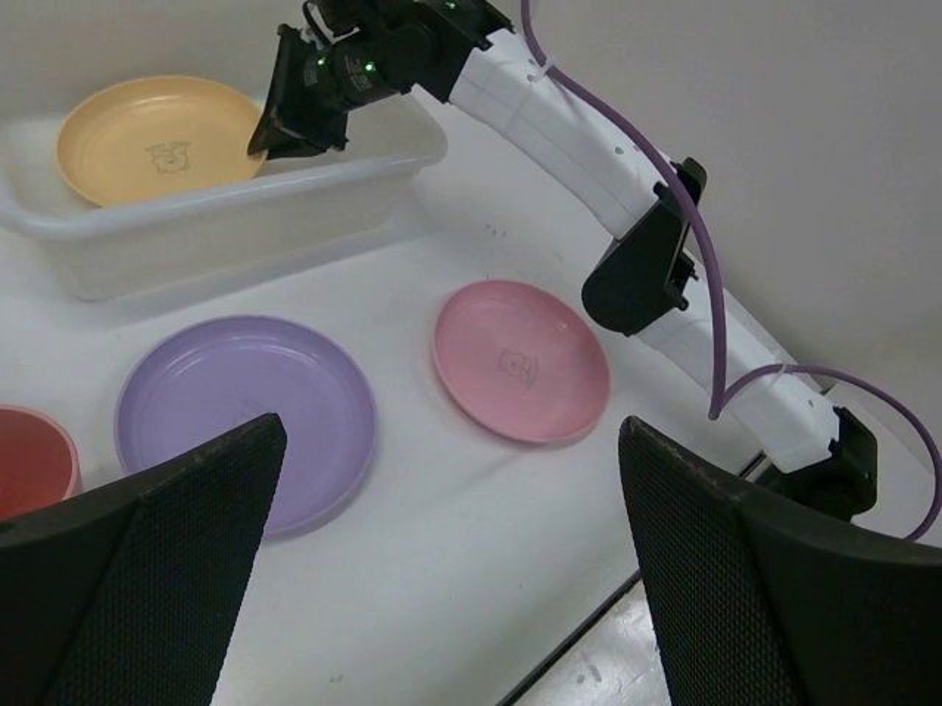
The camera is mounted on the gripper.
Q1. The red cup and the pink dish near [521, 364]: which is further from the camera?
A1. pink dish

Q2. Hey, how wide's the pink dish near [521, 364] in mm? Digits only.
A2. 198

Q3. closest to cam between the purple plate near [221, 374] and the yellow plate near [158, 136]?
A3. purple plate

